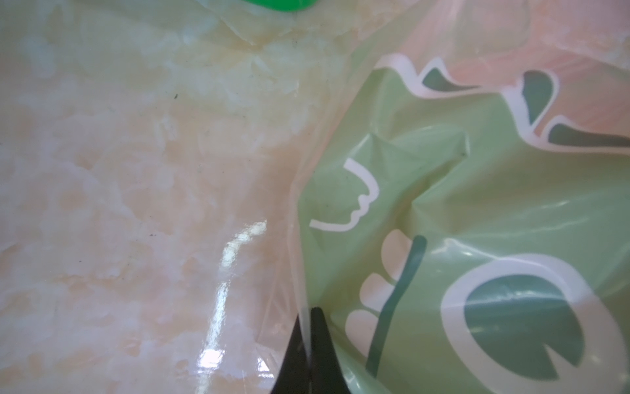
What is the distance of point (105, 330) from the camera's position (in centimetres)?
12.0

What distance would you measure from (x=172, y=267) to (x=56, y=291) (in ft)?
0.193

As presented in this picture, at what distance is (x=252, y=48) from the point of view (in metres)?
0.140

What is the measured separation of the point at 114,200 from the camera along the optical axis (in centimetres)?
12.4

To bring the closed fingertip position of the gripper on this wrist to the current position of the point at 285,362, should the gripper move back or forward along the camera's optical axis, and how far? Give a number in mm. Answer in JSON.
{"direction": "back", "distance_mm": 29}

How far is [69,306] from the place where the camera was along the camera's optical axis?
11.8 cm

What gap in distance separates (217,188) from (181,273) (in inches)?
1.95

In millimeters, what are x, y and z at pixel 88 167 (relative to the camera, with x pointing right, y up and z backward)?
(-127, 14, -124)

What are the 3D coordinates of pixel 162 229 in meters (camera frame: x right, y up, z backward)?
(-0.086, -0.019, -0.126)

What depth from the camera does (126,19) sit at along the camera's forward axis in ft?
0.433

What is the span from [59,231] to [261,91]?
13.4cm

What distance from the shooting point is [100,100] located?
0.417 feet

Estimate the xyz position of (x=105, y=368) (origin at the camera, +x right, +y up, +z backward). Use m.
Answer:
(-0.112, -0.088, -0.118)

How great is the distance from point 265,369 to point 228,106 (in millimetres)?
148

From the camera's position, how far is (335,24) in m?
0.147

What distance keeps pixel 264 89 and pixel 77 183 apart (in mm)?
117

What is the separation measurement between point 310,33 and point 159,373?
0.210 m

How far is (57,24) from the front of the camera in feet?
0.417

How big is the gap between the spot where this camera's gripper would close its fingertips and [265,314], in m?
0.047

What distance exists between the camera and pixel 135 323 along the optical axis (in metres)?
0.121

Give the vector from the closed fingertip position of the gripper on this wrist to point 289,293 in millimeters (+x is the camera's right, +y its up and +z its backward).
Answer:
(-14, -5, -37)

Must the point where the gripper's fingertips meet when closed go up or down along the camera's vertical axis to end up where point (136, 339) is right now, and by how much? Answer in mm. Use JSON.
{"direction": "down", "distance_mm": 25}
